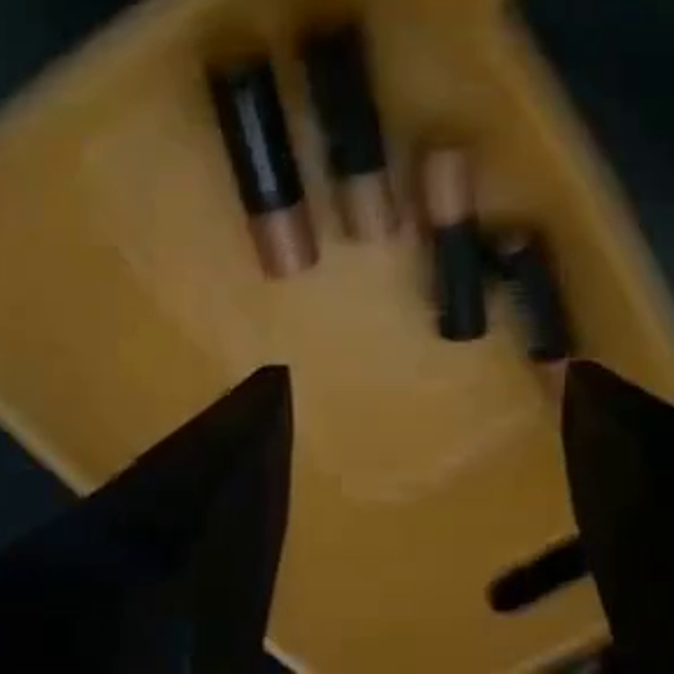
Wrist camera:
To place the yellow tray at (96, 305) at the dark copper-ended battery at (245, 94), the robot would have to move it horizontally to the right in the image.
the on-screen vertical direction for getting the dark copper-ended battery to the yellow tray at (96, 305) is down
